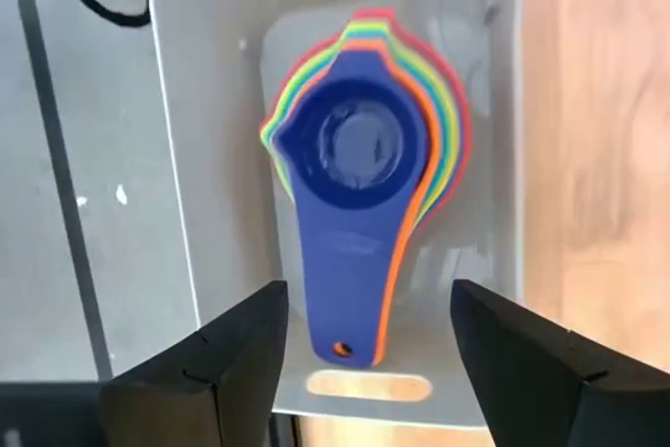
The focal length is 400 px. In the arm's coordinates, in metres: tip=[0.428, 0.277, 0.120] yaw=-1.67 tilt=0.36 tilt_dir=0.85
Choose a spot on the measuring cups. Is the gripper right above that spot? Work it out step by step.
Measuring cups: at (362, 137)
Where the gripper would land: (403, 261)
Gap right in the image ≈ -0.016 m
Gap up in the image ≈ 0.047 m
Image right, in the arm's axes = (cos(yaw), sin(yaw)) = (cos(-1.67), sin(-1.67)) = (-0.099, -0.995)
Image up, in the arm's axes = (-sin(yaw), cos(yaw)) = (0.995, -0.099)
Move = gap right · image right + gap up · image up = -0.016 · (-0.099, -0.995) + 0.047 · (0.995, -0.099) = (0.048, 0.011) m
Goal = tip + move = (0.428, 0.277) + (0.048, 0.011) = (0.476, 0.288) m
Length of the move = √(0.048² + 0.011²) = 0.049 m
Lined up (within 0.02 m)? 0.049 ≥ 0.02, so no
